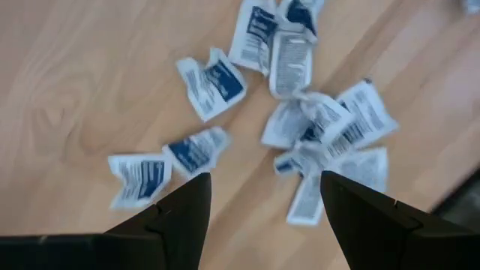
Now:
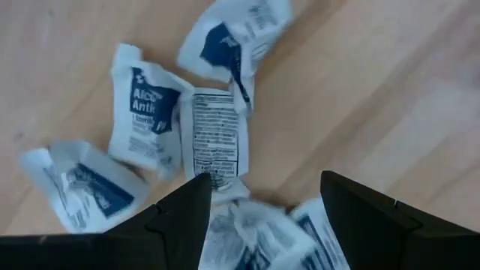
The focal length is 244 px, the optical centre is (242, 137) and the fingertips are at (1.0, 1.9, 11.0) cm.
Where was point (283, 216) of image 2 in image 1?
[332, 99]
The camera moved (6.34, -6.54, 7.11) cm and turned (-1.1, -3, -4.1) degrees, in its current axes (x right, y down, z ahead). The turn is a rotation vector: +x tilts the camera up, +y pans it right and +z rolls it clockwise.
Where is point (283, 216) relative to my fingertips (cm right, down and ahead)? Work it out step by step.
Match in image 1: (332, 99)
Lens distortion: small
Corrected for the turn = (332, 99) rotated by (1.1, 3, 4.1) degrees = (350, 100)
Disparity in y = 100 - 216 = -116 px
Pixels from centre = 100 - 137 = -37 px
Depth = (focal length * move down - pixels from centre * move ahead) / disparity = (244 * (-6.54) - (-37) * 7.11) / (-116) = (-1595.76 - (-263.07)) / (-116) = -1332.69 / (-116) = 11.5 cm
Right of the camera = (x - centre x) * depth / focal length = (283 - 242) * 11.5 / 244 = 1.9 cm
Down from the camera = (y - centre y) * depth / focal length = (216 - 137) * 11.5 / 244 = 3.7 cm
Offset = (right, down, depth) - fingertips = (1.9, 3.7, 11.5) - (1.0, 1.9, 11.0) = (0.9, 1.8, 0.5) cm
Would closing now pinch that exact spot? no
